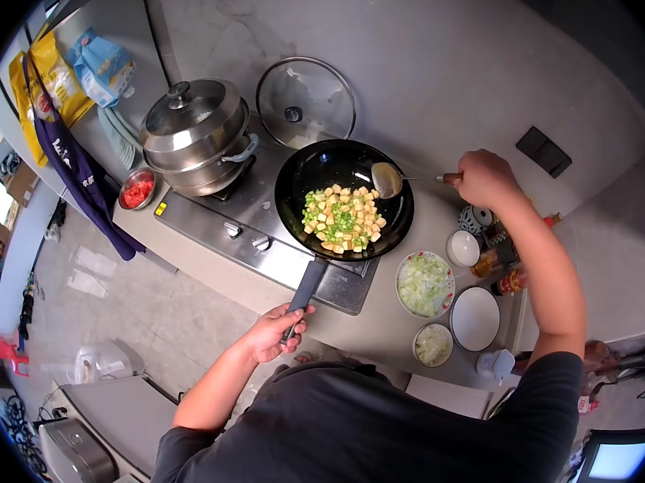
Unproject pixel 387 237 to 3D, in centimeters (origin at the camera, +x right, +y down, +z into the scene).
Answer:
(16.2, -1.0, 60.7)

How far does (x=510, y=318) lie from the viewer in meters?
0.636

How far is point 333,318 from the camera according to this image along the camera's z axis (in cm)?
63.6

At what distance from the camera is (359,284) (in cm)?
64.1

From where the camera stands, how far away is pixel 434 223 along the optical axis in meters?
0.750

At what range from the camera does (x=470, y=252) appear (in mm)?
662

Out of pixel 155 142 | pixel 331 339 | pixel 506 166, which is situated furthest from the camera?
pixel 331 339

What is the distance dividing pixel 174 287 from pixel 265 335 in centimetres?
133.2

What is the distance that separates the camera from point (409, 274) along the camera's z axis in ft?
2.161

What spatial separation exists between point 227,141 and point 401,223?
0.456 metres

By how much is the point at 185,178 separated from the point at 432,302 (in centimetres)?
74.6

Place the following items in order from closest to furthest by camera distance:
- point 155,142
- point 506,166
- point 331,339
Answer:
point 506,166 → point 155,142 → point 331,339

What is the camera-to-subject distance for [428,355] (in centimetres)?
53.6

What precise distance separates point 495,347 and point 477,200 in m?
0.610

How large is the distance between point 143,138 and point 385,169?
1.973ft

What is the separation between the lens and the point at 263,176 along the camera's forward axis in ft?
2.832

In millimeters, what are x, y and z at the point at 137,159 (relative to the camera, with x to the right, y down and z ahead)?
(-716, -316, 715)

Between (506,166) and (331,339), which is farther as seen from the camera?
(331,339)

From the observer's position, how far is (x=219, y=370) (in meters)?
0.350

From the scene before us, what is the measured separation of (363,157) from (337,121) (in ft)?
0.523

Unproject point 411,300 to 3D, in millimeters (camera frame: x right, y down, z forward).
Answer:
(237, 158, 622)

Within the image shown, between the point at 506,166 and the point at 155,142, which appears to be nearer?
the point at 506,166
